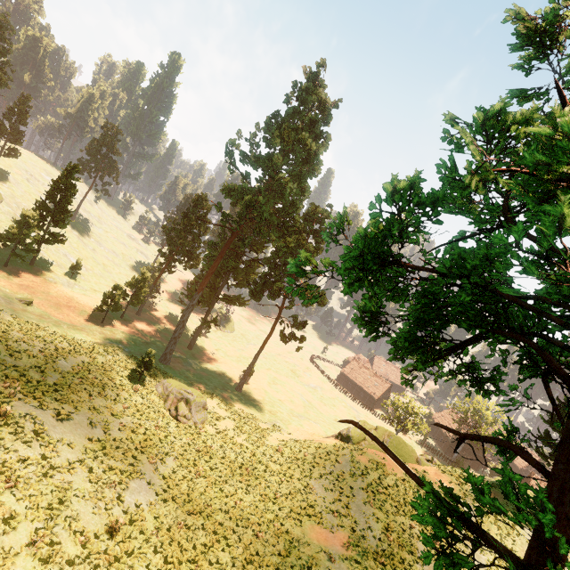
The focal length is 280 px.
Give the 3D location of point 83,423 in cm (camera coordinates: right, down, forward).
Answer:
(-1234, 847, 1744)

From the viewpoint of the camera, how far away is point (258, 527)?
699 inches

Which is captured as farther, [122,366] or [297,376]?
[297,376]

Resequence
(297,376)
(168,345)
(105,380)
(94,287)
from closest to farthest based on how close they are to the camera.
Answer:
(105,380)
(168,345)
(94,287)
(297,376)

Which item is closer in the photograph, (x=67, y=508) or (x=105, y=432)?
(x=67, y=508)

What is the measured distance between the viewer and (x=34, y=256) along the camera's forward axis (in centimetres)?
4206

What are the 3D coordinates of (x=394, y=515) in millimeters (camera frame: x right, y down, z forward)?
(8183, 17128, 21203)

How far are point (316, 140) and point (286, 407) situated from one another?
40.6 m

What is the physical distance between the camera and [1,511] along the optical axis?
1003cm

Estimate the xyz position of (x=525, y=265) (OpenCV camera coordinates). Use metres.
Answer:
(2.28, -0.18, 2.70)

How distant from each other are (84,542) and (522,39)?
67.1 feet

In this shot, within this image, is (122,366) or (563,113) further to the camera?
(122,366)

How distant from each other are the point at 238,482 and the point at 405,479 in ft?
48.8

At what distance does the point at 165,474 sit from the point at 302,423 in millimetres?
27025

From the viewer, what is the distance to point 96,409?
19.9 meters

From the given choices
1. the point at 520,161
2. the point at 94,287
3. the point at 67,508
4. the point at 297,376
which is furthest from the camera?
the point at 297,376

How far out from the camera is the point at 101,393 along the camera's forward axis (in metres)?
22.3

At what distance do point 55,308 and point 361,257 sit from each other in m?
45.2

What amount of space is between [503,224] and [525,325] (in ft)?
6.50

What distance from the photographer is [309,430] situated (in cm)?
4075

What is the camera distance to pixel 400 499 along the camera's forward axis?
22797mm

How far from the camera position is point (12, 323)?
88.9 feet

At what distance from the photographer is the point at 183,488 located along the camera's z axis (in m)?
18.3
